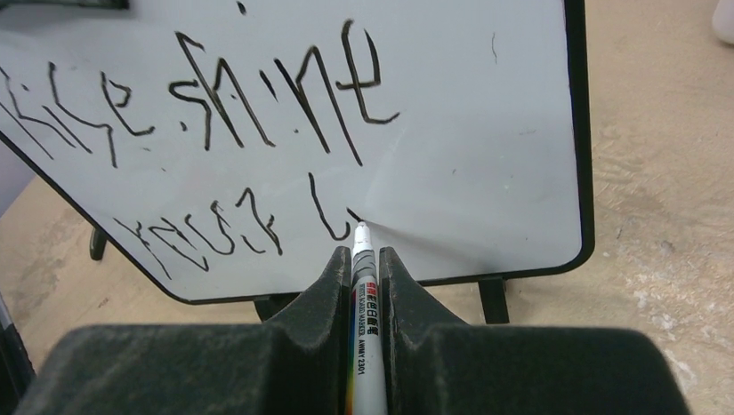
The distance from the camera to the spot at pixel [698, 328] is 181 millimeters.
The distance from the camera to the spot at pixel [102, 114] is 188 millimeters.
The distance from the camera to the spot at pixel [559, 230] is 181 millimeters.
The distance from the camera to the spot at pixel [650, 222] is 211 millimeters.
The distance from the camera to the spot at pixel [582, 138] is 150 millimeters.
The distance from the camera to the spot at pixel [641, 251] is 206 millimeters.
